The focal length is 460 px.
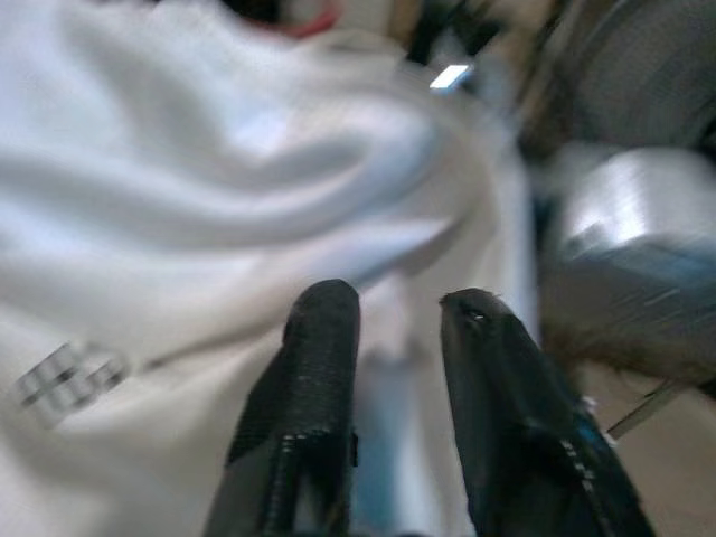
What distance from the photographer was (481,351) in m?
0.074

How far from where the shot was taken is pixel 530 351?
6.6 centimetres

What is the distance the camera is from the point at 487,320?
0.079 m

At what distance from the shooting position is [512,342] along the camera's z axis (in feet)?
0.230
